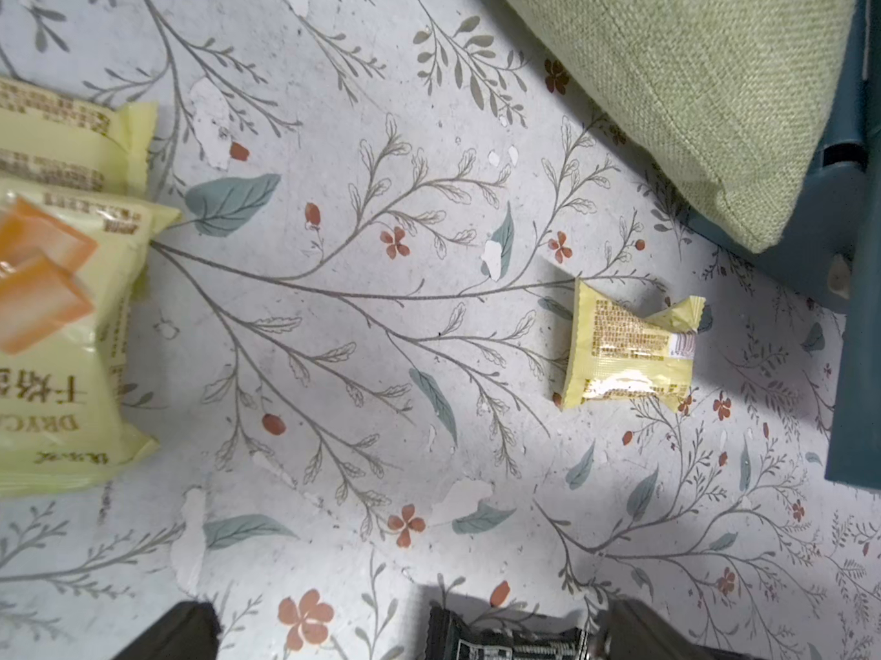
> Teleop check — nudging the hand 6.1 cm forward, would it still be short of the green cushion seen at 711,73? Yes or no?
Yes
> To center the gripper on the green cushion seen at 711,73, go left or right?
Easy: right.
